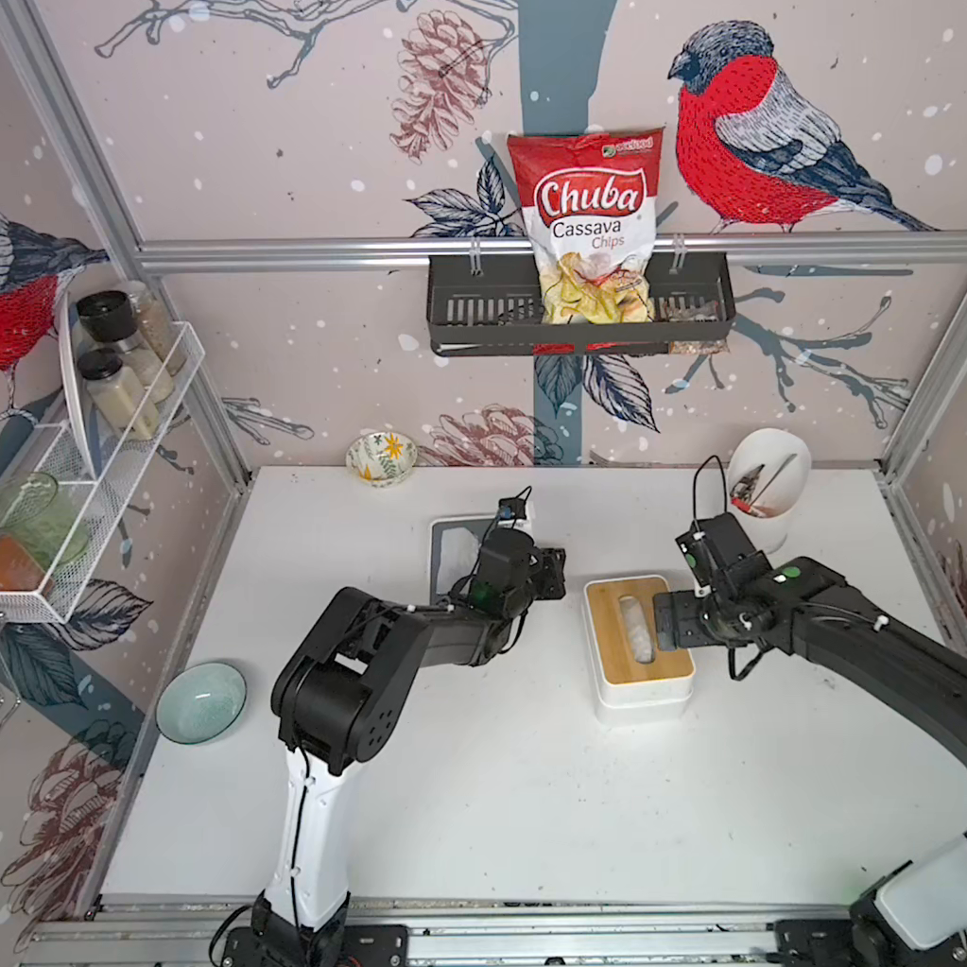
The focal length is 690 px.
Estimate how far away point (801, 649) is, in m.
0.596
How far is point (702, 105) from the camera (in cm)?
84.0
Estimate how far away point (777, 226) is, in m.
0.962
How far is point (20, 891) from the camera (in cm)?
75.3
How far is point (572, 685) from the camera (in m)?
0.959
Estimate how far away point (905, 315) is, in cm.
107.5
